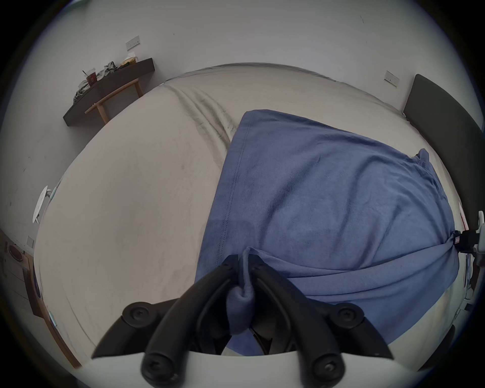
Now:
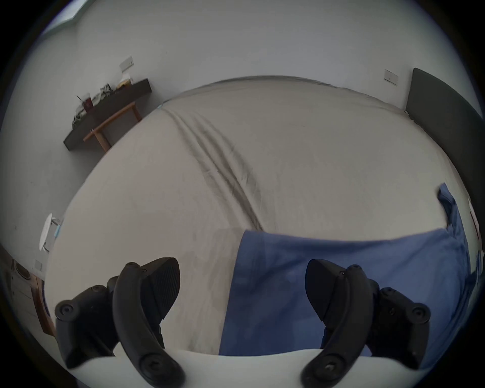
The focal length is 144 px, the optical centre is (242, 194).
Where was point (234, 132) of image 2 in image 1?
[228, 101]
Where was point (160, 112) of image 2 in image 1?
[162, 88]
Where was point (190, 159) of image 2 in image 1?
[187, 118]
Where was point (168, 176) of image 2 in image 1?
[166, 130]
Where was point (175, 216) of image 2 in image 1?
[168, 154]
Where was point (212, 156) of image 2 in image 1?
[206, 116]
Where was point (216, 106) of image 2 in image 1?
[215, 84]
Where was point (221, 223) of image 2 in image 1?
[207, 157]
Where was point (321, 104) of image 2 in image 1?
[314, 89]
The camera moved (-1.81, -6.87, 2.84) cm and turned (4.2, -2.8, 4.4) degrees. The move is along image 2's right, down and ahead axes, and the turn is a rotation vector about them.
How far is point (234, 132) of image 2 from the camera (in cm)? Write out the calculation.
In image 1: (228, 101)
Lens distortion: too large to triangulate
Depth by eye ≈ 30.1 cm
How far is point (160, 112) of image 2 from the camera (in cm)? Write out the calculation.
In image 1: (162, 88)
Lens distortion: too large to triangulate
Depth by eye ≈ 57.2 cm
